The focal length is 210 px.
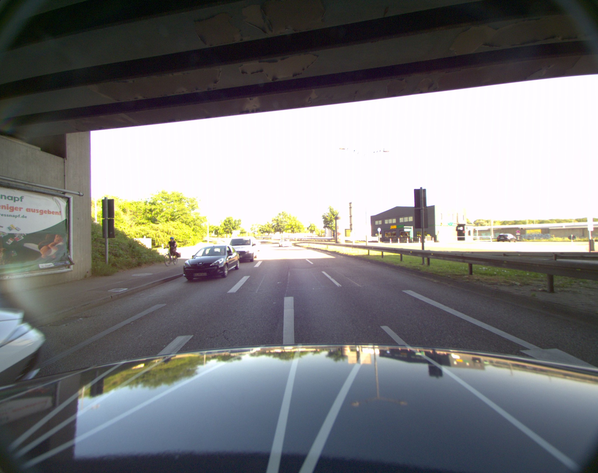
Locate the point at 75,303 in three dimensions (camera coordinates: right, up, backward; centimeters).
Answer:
(-596, -172, -556)

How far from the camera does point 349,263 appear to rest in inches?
513

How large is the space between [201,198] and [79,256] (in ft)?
175

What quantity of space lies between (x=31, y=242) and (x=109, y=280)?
272cm

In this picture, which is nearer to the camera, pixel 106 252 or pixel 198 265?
pixel 198 265

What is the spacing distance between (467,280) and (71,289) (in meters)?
12.9

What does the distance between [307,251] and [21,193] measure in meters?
21.6

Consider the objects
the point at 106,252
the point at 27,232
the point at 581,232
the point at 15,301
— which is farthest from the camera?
the point at 581,232

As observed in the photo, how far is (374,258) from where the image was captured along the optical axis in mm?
13177

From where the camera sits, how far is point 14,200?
6157mm

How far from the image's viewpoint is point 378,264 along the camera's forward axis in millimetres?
11005

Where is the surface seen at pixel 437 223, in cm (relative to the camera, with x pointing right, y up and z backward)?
(2698, 293, -4119)

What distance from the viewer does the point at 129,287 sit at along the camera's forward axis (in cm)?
741

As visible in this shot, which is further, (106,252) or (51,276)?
(106,252)

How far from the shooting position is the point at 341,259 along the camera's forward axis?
1521cm

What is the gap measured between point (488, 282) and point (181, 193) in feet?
210

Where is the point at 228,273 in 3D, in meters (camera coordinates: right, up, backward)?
(-3.27, -1.58, -9.60)

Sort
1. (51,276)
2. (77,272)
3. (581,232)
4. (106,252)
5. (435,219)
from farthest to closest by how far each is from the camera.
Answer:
(581,232) > (435,219) > (106,252) > (77,272) > (51,276)

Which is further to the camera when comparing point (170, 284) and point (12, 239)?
point (170, 284)

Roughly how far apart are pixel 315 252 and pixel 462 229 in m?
38.0

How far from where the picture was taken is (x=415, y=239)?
4179 cm

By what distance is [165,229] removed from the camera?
138 ft

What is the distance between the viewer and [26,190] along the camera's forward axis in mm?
6495
